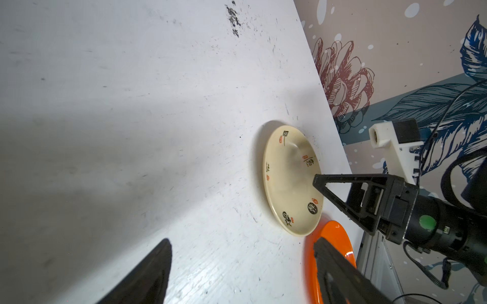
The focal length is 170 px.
Q: Please say distance from gripper finger tip until the orange plate located at (332, 231). I need it in cm. Round it. Leave out the unit.
A: 26
